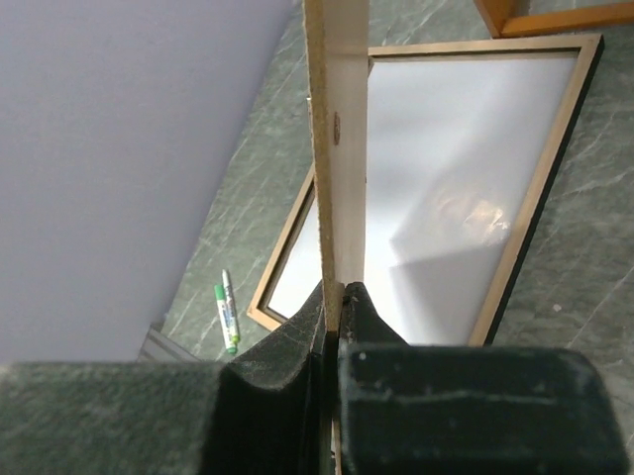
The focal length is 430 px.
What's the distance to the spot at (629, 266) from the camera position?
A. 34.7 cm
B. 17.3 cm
A
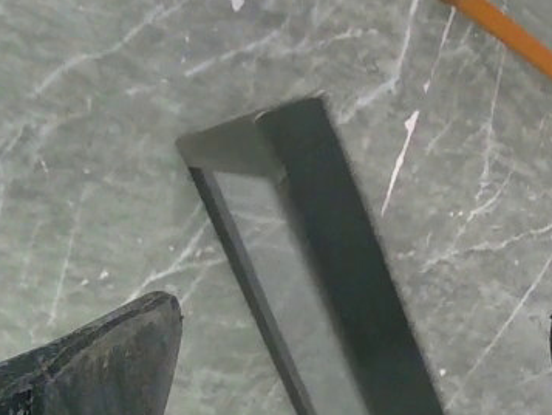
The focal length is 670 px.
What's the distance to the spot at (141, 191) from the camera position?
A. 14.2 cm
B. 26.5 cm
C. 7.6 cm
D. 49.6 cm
D
